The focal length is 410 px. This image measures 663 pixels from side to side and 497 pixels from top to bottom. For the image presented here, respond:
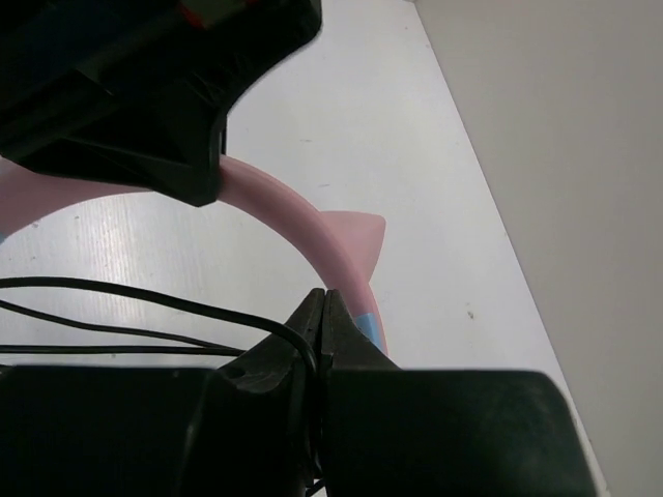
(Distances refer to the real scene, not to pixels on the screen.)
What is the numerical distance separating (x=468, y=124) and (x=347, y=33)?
25.2cm

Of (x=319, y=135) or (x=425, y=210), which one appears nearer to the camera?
(x=319, y=135)

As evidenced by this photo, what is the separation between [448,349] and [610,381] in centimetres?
24.5

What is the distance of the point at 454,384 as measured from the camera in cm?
3.3

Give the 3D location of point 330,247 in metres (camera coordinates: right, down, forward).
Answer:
(-0.004, 0.001, 0.176)

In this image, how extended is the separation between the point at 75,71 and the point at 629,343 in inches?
25.36

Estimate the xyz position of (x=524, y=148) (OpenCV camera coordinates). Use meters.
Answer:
(0.281, -0.148, 0.617)

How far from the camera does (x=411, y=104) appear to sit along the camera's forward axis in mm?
651

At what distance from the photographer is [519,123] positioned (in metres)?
0.618

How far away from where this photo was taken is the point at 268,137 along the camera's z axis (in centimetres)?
49.3

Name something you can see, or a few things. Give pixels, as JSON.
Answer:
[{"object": "cord", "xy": [125, 291]}]

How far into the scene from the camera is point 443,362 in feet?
1.663

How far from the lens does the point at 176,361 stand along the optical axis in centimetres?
36.2

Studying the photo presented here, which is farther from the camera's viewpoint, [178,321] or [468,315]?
[468,315]

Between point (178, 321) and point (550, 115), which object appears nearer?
point (178, 321)

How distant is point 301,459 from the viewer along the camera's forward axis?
2.65 inches

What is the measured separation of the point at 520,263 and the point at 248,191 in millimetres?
579

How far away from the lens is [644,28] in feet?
1.547
